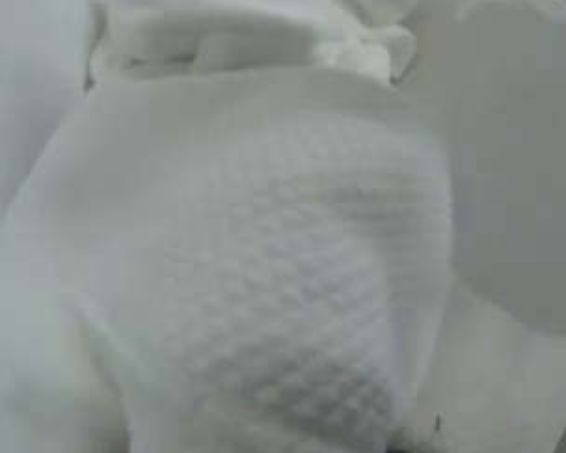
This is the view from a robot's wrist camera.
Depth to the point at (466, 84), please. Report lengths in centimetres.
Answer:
22.2 centimetres
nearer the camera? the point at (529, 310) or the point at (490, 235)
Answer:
the point at (529, 310)
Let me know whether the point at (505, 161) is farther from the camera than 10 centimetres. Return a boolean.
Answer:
true
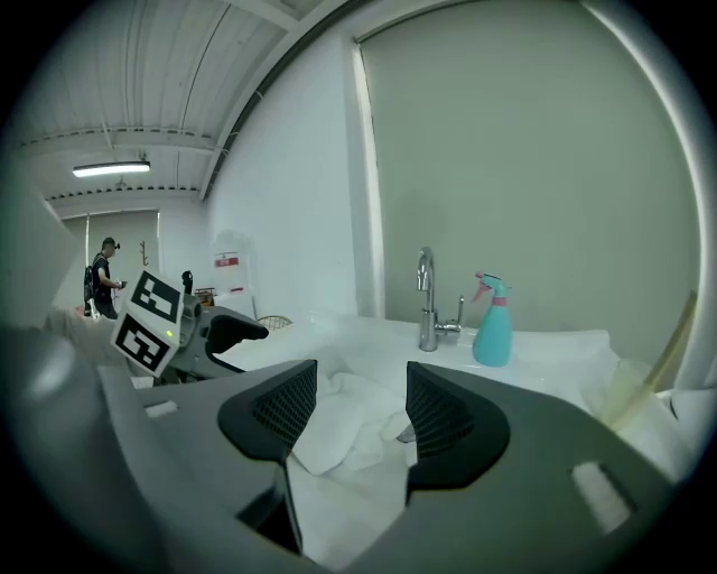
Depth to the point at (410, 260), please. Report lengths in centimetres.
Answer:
60.3 centimetres
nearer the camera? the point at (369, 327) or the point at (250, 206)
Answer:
the point at (369, 327)
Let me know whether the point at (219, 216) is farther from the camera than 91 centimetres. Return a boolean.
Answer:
true
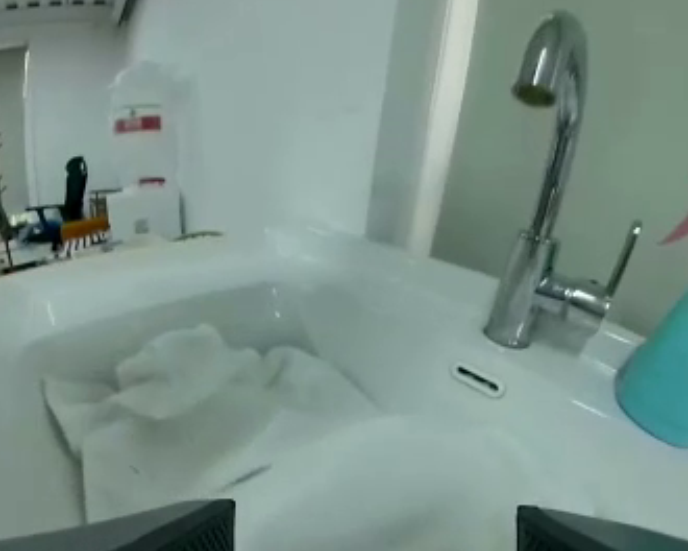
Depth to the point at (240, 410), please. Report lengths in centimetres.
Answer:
23.9 centimetres
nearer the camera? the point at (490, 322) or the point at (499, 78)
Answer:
the point at (490, 322)
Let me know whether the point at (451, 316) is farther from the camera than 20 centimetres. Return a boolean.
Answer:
true
